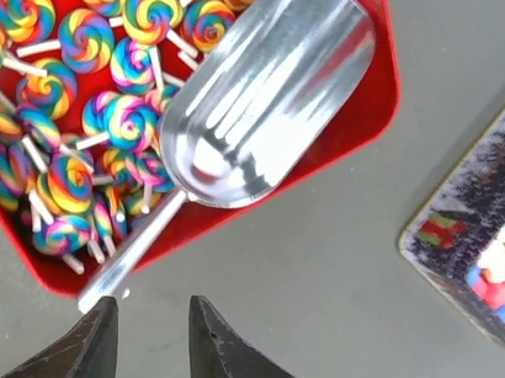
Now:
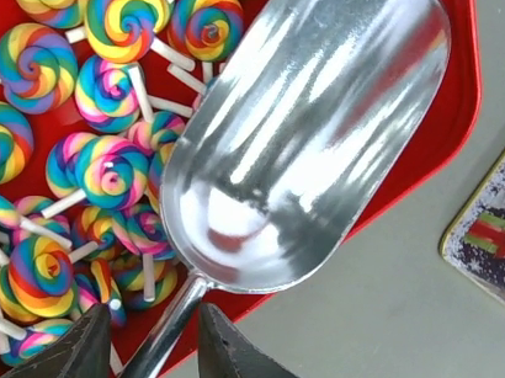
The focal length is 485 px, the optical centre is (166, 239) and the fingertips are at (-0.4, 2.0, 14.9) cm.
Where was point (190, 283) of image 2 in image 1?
[174, 193]
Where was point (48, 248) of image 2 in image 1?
[77, 166]
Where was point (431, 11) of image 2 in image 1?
[360, 24]
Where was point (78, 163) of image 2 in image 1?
[106, 112]
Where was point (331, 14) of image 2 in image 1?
[290, 20]
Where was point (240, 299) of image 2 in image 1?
[211, 214]
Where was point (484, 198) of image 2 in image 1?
[435, 203]
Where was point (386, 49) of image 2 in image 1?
[327, 45]
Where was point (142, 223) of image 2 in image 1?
[147, 164]
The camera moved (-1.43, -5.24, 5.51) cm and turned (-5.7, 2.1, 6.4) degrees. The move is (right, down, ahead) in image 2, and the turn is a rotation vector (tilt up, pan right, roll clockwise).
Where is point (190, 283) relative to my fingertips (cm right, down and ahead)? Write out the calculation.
In image 1: (174, 193)
Lens distortion: small
With the camera's turn undone = (174, 193) rotated by (5.7, -2.1, -6.4) degrees = (148, 144)
Parallax in y = 144 - 283 = -139 px
Pixels from centre = 144 - 239 = -95 px
Depth = (focal length * move down - pixels from centre * move ahead) / parallax = (485 * (-5.24) - (-95) * 5.51) / (-139) = (-2541.4 - (-523.45)) / (-139) = -2017.95 / (-139) = 14.5 cm
Right of the camera = (x - centre x) * depth / focal length = (190 - 166) * 14.5 / 485 = 0.7 cm
Down from the camera = (y - centre y) * depth / focal length = (283 - 239) * 14.5 / 485 = 1.3 cm
From the fingertips = (right, down, depth) - fingertips = (0.7, 1.3, 14.5) - (-0.4, 2.0, 14.9) = (1.1, -0.7, -0.4) cm
Between the fingers? yes
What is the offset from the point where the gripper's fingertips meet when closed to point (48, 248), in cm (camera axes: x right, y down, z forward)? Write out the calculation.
In image 1: (77, 166)
Lens distortion: small
With the camera's turn undone = (77, 166) rotated by (5.7, -2.1, -6.4) degrees = (46, 127)
Parallax in y = 127 - 248 = -121 px
Pixels from centre = 127 - 239 = -112 px
Depth = (focal length * move down - pixels from centre * move ahead) / parallax = (485 * (-5.24) - (-112) * 5.51) / (-121) = (-2541.4 - (-617.12)) / (-121) = -1924.28 / (-121) = 15.9 cm
Right of the camera = (x - centre x) * depth / focal length = (48 - 166) * 15.9 / 485 = -3.9 cm
Down from the camera = (y - centre y) * depth / focal length = (248 - 239) * 15.9 / 485 = 0.3 cm
From the fingertips = (right, down, depth) - fingertips = (-3.9, 0.3, 15.9) - (-0.4, 2.0, 14.9) = (-3.5, -1.7, 1.0) cm
Between the fingers? no
